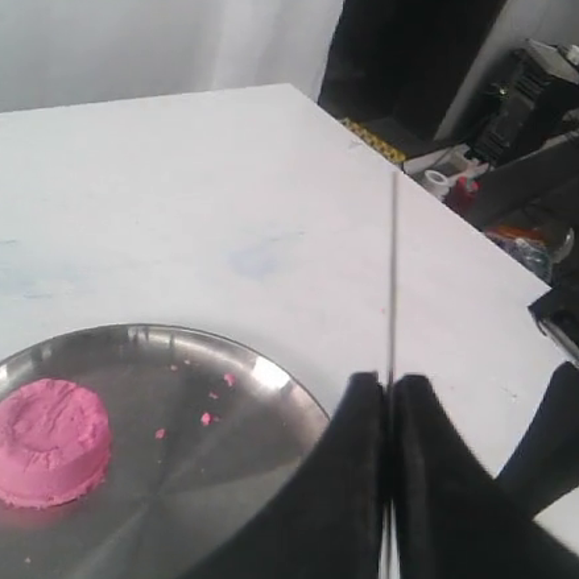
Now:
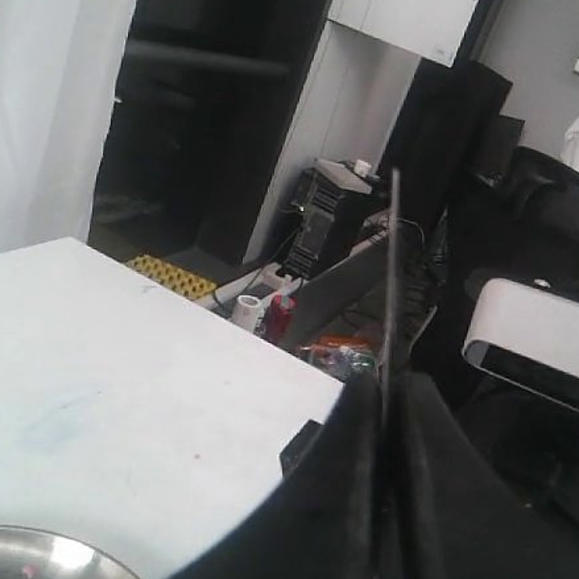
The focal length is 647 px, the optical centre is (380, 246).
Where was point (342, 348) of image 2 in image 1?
[518, 240]
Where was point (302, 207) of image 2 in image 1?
[503, 90]
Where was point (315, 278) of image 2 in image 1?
[502, 167]
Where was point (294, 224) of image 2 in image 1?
[490, 109]
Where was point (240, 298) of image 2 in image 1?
[428, 173]
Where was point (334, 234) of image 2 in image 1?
[531, 123]
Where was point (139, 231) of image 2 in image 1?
[341, 93]
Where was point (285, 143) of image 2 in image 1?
[498, 17]
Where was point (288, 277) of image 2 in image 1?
[475, 161]
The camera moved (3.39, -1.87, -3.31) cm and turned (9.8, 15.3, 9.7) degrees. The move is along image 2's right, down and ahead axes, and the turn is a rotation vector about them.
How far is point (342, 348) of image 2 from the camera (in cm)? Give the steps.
Same point in image 1: (518, 240)
Lens distortion: small
With the camera's turn undone = (518, 240) rotated by (-9.8, -15.3, -9.7) degrees = (351, 342)
Shift in x = 351 − 342 = 9 px, too small to triangulate
Depth by eye ≈ 225.1 cm
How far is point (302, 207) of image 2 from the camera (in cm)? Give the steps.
Same point in image 1: (503, 90)
Lens distortion: small
With the camera's turn undone = (503, 90) rotated by (-9.8, -15.3, -9.7) degrees = (310, 201)
Shift in x = 310 − 302 = 8 px, too small to triangulate
Depth by eye ≈ 276.6 cm
